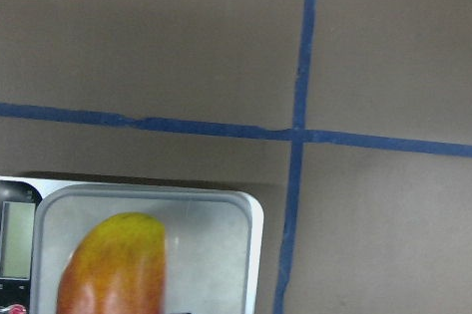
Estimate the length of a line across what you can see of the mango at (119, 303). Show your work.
True span ≈ 6.5 cm
Endpoints: (57, 299), (161, 306)
Apparent span = √((161 − 57)² + (306 − 299)²) = 104 px
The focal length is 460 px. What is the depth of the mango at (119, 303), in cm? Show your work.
Depth = focal length × true span / apparent span = 460 × 6.5 / 104 = 28.8 cm
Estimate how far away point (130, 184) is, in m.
0.337
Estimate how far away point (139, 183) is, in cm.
35.8
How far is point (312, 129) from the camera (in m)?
0.374
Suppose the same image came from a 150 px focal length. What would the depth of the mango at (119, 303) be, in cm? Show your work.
Depth = focal length × true span / apparent span = 150 × 6.5 / 104 = 9.4 cm
